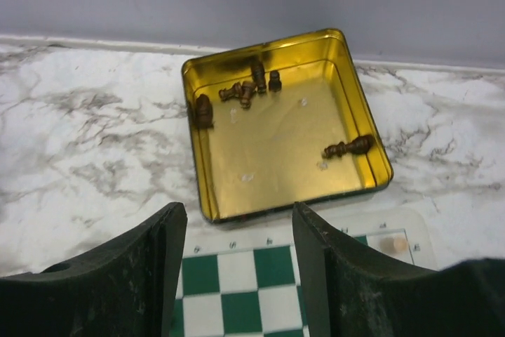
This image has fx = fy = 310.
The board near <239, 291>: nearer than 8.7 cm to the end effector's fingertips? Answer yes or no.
no
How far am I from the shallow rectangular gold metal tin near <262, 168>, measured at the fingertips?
17.8 cm
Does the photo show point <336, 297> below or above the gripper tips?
below
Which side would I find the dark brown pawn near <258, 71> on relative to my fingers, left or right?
right
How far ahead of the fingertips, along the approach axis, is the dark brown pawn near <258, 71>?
22.5 cm
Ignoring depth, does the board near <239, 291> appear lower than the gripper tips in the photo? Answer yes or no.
yes
